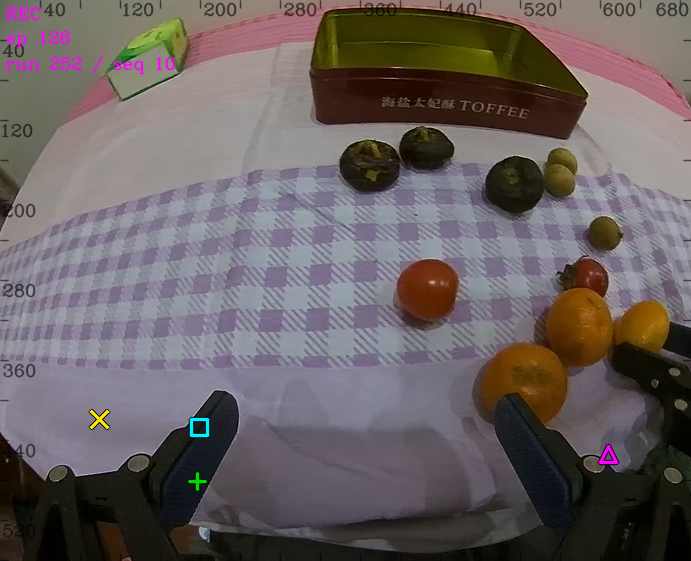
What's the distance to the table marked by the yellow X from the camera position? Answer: ~15.4 cm
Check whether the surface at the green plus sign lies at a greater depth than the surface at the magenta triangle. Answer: no
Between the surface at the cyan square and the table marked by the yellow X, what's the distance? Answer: ~14.5 cm
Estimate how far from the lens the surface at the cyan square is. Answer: ~8.4 cm
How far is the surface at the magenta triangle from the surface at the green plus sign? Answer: ~20.2 cm
